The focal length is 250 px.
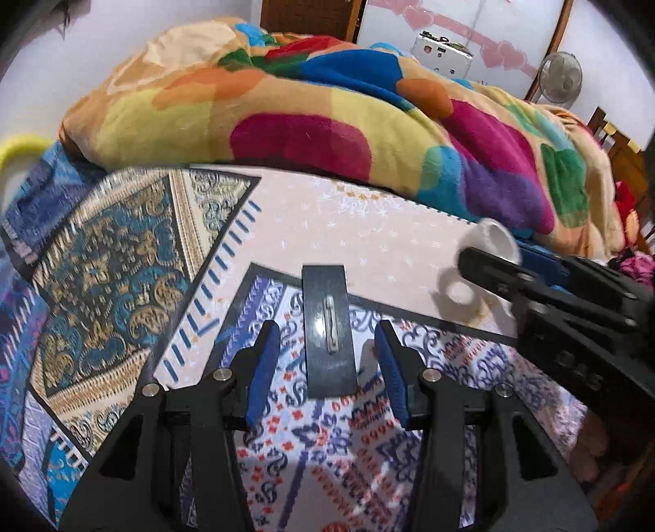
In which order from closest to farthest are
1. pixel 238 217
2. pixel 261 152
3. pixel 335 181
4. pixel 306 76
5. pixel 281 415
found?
pixel 281 415 → pixel 238 217 → pixel 335 181 → pixel 261 152 → pixel 306 76

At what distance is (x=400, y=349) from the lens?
0.293ft

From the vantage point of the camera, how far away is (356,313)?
0.136 m

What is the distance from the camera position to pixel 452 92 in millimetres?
223

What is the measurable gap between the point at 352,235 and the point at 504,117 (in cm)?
28.5

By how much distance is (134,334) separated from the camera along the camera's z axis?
0.358ft

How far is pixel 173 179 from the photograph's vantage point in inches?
7.01

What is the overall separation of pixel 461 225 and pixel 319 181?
0.123 m

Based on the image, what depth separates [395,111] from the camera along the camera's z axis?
22.5 cm

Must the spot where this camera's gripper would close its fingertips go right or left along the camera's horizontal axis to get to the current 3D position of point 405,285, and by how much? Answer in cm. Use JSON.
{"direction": "right", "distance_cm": 4.9}

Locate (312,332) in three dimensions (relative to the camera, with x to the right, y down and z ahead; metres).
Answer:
(-0.008, 0.035, 0.126)

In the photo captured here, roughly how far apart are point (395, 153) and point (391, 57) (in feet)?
0.548

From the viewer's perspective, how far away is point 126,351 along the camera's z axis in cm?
10.3

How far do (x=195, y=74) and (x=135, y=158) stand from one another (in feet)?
0.440

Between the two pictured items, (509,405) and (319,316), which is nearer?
(509,405)

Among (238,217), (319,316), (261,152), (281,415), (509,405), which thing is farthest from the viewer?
(261,152)

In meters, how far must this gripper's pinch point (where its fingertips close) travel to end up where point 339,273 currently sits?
0.034

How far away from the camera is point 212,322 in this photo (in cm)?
12.2

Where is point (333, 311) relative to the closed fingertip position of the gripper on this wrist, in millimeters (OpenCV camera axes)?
(3, -9, 3)

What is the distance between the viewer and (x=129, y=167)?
19.5 centimetres

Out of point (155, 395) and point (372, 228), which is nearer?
point (155, 395)

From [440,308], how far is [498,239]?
5.8 centimetres

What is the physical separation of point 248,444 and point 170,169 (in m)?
0.223

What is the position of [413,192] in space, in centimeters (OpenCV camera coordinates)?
(8.7, -7.2, 23.9)

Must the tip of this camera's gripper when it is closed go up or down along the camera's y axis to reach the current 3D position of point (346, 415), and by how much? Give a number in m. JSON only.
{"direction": "down", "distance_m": 0.039}

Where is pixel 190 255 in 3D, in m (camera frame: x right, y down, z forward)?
(-0.088, -0.006, 0.143)

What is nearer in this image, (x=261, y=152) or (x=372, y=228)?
(x=372, y=228)
